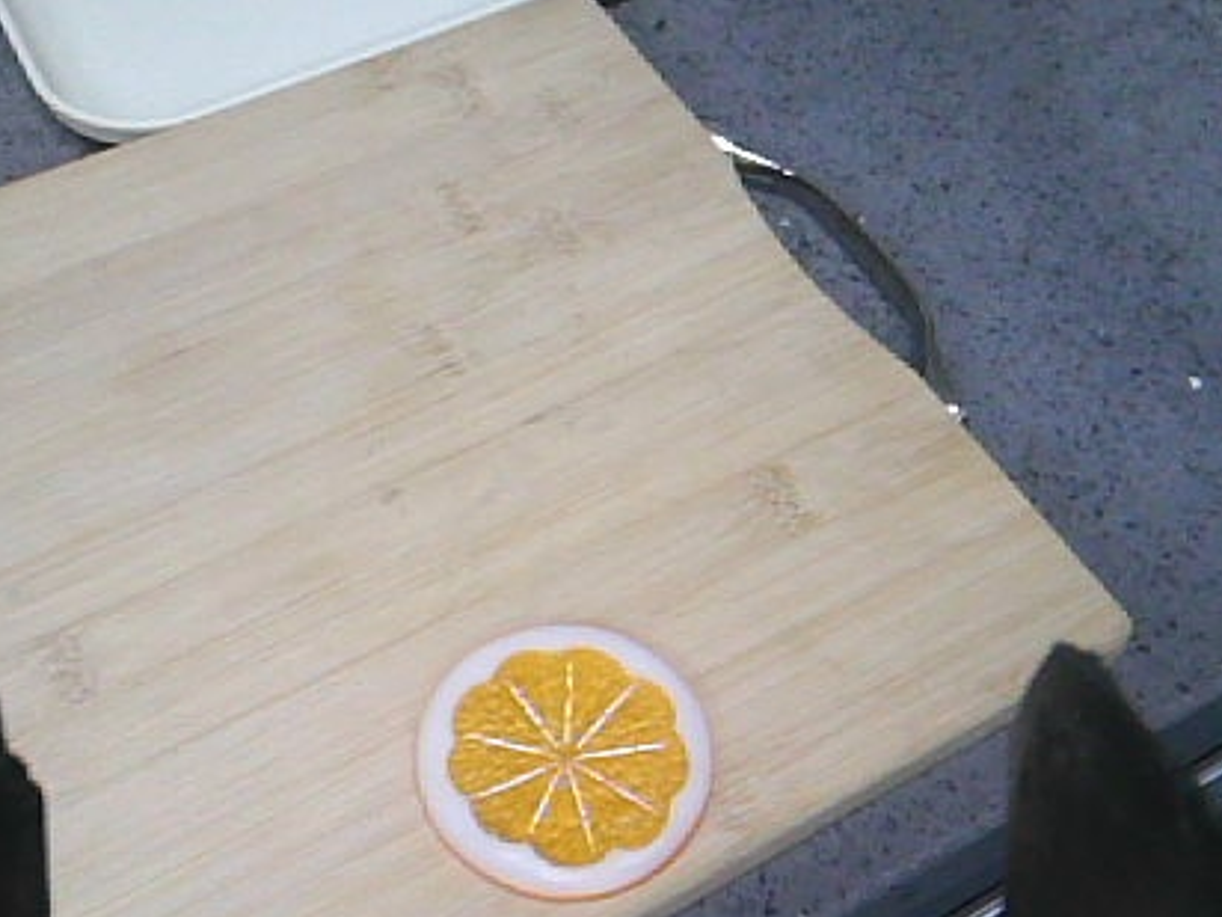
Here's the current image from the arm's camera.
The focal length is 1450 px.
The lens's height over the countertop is eleven inches.
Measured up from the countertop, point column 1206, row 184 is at zero inches.
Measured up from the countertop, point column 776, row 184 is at zero inches.
